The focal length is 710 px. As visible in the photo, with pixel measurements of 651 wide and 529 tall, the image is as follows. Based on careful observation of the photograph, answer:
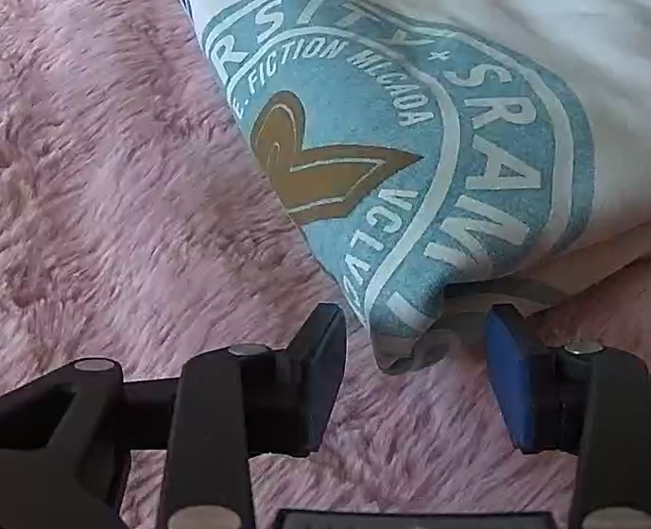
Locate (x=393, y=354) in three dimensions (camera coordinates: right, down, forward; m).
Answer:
(0.017, 0.023, 0.176)

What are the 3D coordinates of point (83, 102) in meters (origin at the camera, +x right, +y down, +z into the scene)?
(-0.101, -0.063, 0.274)

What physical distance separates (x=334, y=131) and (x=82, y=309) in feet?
0.30

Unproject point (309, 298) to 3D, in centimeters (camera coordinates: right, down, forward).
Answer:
(-0.5, 1.0, 21.2)

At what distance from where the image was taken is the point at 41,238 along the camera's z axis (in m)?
0.22

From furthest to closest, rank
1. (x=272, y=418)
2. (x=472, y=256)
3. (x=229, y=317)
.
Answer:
(x=229, y=317) > (x=472, y=256) > (x=272, y=418)

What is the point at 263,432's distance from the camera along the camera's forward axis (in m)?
0.11

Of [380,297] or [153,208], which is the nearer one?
[380,297]

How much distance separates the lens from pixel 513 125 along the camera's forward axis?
19.3cm

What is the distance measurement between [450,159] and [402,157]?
0.041 feet

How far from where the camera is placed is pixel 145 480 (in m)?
0.17

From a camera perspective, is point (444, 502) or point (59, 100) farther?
point (59, 100)

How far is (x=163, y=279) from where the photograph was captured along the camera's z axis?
0.705 ft

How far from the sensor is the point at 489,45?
23.7 centimetres

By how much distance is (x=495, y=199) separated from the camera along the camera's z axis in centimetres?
17.4

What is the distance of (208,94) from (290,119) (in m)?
0.09

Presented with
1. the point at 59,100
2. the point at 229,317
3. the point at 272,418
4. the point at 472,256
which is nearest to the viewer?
the point at 272,418

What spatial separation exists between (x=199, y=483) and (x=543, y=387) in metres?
0.06

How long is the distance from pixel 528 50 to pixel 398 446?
0.14m

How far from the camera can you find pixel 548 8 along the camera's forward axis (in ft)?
0.86

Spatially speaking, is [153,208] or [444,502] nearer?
[444,502]

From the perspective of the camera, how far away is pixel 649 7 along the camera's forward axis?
0.836 ft

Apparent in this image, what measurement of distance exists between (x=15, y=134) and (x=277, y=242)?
0.398 feet
